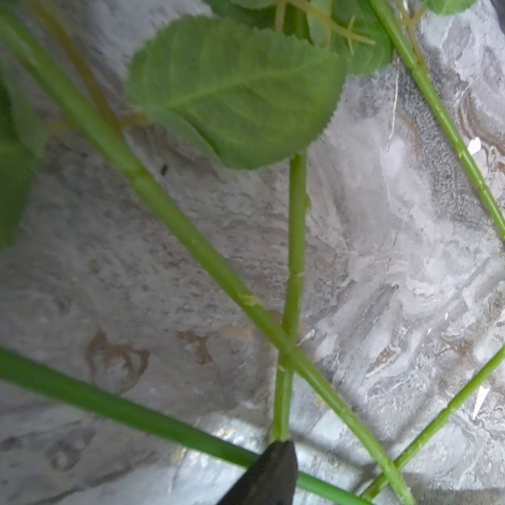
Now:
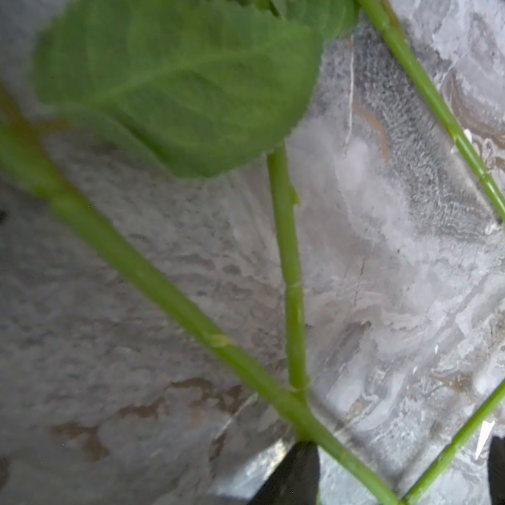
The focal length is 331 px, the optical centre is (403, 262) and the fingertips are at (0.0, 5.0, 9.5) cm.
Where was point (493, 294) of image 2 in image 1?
[492, 276]
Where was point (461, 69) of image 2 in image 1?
[475, 89]
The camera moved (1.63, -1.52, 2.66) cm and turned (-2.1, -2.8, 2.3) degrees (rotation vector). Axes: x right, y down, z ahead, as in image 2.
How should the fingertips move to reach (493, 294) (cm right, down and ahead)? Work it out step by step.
Same point in image 1: (492, 276)
Lens distortion: small
Corrected for the turn = (492, 276) rotated by (2.1, 2.8, -2.3) degrees = (510, 260)
Shift in y = 260 − 294 = -34 px
Pixels from centre = 260 − 262 = -2 px
Depth = (focal length × move down − pixels from centre × move ahead) ÷ shift = (331 × (-1.52) − (-2) × 2.66) ÷ (-34) = (-503.12 − (-5.32)) ÷ (-34) = -497.8 ÷ (-34) = 14.6 cm
Right of the camera = (x − centre x) × depth ÷ focal length = (493 − 403) × 14.6 ÷ 331 = 4.0 cm
Down from the camera = (y − centre y) × depth ÷ focal length = (294 − 262) × 14.6 ÷ 331 = 1.4 cm
From the fingertips = (right, down, depth) − fingertips = (4.0, 1.4, 14.6) − (0.0, 5.0, 9.5) = (4.0, -3.6, 5.1) cm
Between the fingers? no
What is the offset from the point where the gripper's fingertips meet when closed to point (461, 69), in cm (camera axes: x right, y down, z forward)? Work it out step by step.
Same point in image 1: (475, 89)
Lens distortion: small
Corrected for the turn = (475, 89) rotated by (2.1, 2.8, -2.3) degrees = (486, 68)
Shift in x = 486 − 461 = 25 px
Pixels from centre = 486 − 403 = 83 px
Depth = (focal length × move right − pixels from centre × move ahead) ÷ shift = (331 × 1.63 − 83 × 2.66) ÷ 25 = (539.53 − 220.78) ÷ 25 = 318.75 ÷ 25 = 12.8 cm
Right of the camera ≈ 2.3 cm
Down from the camera ≈ -7.0 cm
From the fingertips = (right, down, depth) − fingertips = (2.3, -7.0, 12.8) − (0.0, 5.0, 9.5) = (2.3, -12.0, 3.3) cm
Between the fingers? no
